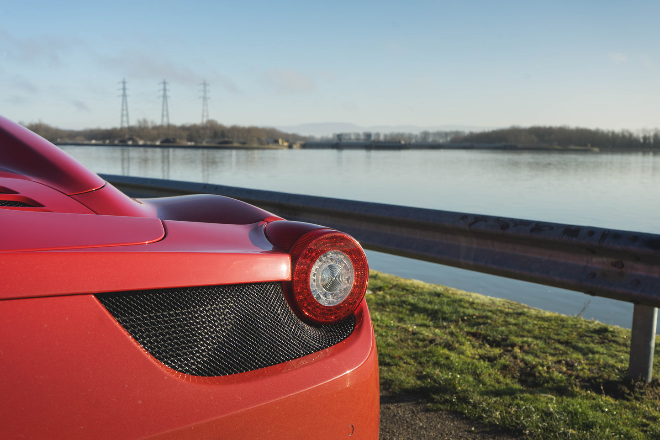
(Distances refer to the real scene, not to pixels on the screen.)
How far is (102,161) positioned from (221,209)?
27.8m

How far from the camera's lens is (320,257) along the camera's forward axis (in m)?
1.38

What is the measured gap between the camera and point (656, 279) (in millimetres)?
2363

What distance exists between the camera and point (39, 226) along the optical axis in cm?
107

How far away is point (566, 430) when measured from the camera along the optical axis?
7.92 feet

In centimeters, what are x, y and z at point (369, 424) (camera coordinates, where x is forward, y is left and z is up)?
(143, -11, -58)

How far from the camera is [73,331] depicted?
1.01 metres

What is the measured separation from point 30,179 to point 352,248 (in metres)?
1.04

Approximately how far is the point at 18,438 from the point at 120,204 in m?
0.87

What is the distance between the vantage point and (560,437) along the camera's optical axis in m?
2.37

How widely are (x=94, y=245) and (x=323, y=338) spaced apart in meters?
0.66

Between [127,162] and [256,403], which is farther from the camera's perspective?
[127,162]

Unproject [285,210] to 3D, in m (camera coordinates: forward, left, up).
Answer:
(4.36, 0.39, 0.08)

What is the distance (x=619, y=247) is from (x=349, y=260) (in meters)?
1.68

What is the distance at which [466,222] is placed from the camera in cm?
305

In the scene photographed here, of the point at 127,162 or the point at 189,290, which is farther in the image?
the point at 127,162

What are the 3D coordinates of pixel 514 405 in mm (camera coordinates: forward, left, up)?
(2684, -991, -993)

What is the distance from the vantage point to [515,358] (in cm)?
333

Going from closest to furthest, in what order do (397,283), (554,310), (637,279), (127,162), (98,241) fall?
(98,241) → (637,279) → (397,283) → (554,310) → (127,162)

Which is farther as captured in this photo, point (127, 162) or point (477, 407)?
point (127, 162)

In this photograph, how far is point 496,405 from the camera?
269 centimetres

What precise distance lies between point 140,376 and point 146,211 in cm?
86

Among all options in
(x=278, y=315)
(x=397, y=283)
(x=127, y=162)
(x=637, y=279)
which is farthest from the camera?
(x=127, y=162)
